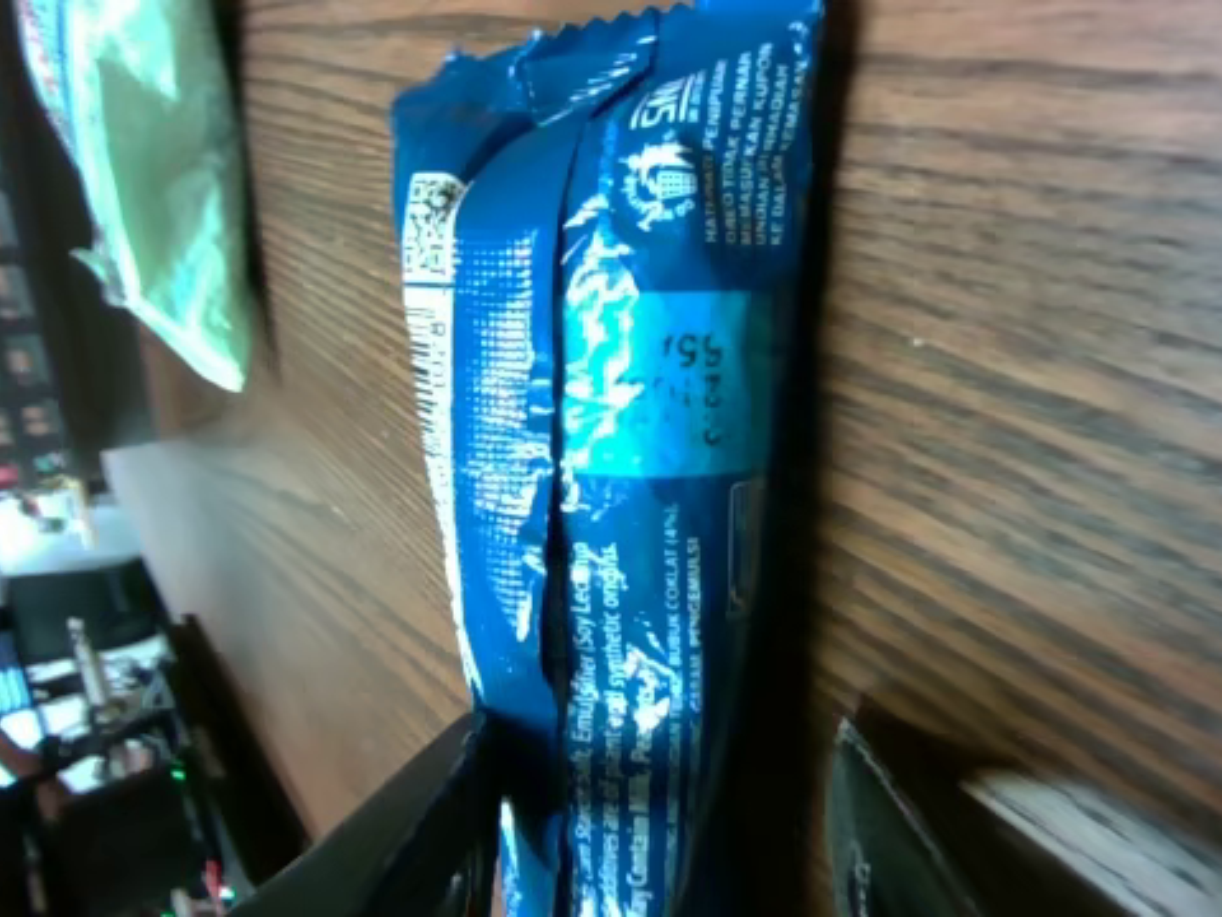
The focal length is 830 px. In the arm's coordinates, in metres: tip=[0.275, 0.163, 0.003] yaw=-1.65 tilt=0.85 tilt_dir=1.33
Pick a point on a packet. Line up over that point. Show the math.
Packet: pixel (604, 166)
Going straight down, the gripper lands at: (660, 758)
Offset right in the image ≈ -0.002 m
Offset up in the image ≈ 0.064 m
Image right, in the arm's axes = (cos(yaw), sin(yaw)) = (cos(-1.65), sin(-1.65)) = (-0.079, -0.997)
Image up, in the arm's axes = (-sin(yaw), cos(yaw)) = (0.997, -0.079)
Move = offset right × image right + offset up × image up = -0.002 × (-0.079, -0.997) + 0.064 × (0.997, -0.079) = (0.064, -0.003) m
Goal = tip + move = (0.275, 0.163) + (0.064, -0.003) = (0.339, 0.160) m
Length of the move = √(0.064² + (-0.003)²) = 0.064 m
Lined up before the move (within 0.02 m)? 0.064 ≥ 0.02, so no
